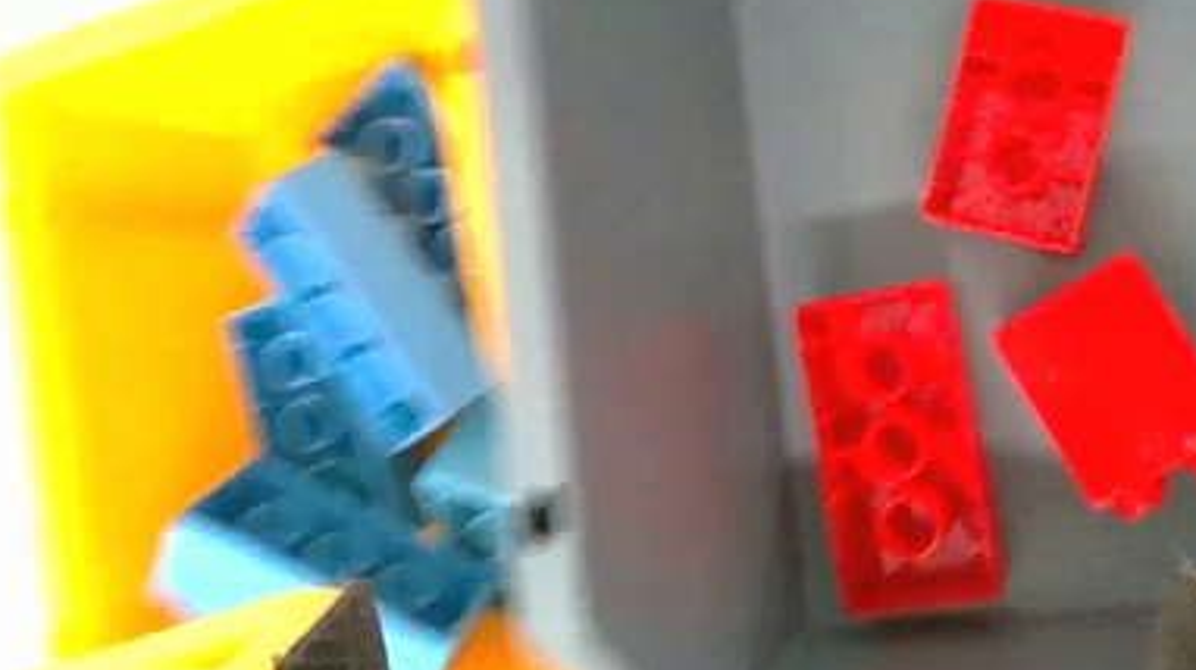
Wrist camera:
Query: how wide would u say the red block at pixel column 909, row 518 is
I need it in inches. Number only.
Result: 1.3
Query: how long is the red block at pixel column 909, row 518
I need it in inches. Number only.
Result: 2.5
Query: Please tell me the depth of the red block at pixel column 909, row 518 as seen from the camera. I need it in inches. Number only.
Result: 10.0
